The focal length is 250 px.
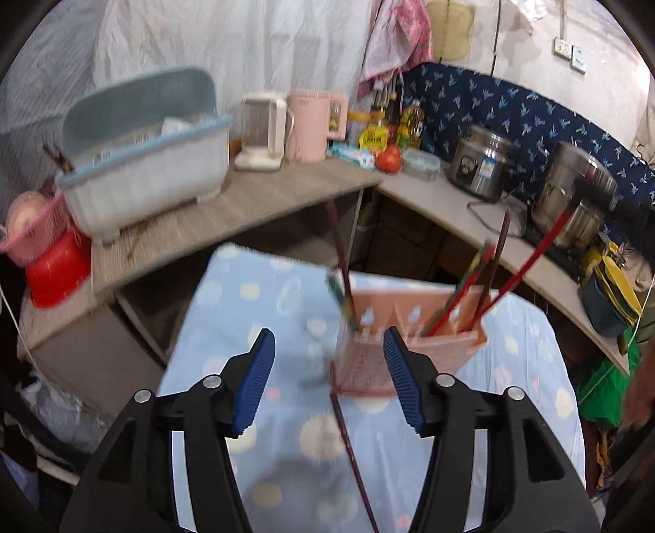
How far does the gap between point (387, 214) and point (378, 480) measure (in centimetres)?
85.2

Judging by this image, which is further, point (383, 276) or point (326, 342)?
point (383, 276)

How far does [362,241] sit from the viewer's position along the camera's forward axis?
103.6 cm

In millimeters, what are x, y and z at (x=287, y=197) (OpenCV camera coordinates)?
(-95, -159, 569)

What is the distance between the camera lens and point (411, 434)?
26.3 cm

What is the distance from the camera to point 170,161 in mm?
387

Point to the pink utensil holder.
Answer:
(414, 349)

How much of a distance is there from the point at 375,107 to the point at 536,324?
43.33 inches

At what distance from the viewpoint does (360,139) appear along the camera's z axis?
908 mm

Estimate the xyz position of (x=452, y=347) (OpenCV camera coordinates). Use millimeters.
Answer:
(129, 84, 227)

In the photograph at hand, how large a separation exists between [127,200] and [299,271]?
376 mm

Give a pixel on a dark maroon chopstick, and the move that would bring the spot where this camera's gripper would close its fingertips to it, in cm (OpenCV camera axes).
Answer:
(351, 455), offset (2.9, 19.4, 11.1)

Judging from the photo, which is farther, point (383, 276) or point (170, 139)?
point (383, 276)

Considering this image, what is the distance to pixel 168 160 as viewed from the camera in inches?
15.09

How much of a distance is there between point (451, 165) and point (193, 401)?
1050 millimetres

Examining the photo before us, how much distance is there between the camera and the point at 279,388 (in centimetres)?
30.0

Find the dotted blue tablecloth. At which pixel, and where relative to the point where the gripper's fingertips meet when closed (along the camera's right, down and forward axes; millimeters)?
(246, 328), offset (-123, 59, 227)

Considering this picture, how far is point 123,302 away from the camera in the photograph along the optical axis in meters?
0.40

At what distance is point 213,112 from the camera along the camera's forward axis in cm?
48.5

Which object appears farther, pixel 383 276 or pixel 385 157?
pixel 383 276
